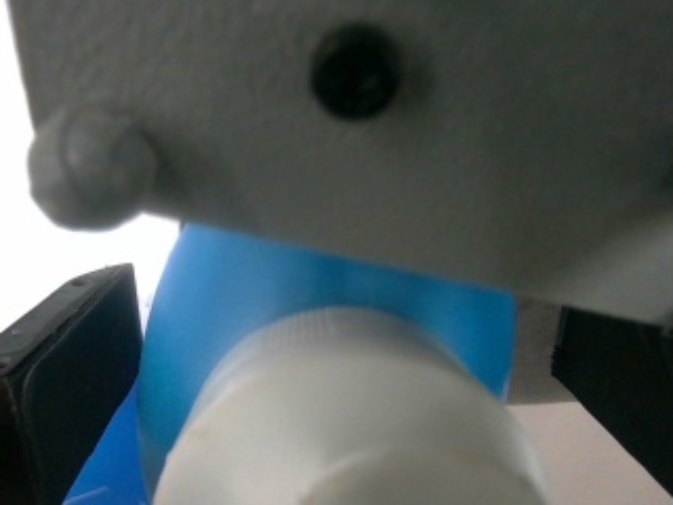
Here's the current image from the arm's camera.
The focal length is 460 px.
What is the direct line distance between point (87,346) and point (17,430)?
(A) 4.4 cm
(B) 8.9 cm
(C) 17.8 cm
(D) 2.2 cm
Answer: D
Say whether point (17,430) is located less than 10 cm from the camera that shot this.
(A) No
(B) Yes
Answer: B
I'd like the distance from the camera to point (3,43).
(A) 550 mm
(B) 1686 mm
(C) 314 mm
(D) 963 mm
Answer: C
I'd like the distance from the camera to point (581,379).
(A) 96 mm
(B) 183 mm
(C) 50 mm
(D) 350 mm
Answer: A
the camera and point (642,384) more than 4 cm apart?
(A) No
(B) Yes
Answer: B
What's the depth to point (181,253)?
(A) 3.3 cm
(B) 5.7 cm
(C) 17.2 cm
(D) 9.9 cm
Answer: D
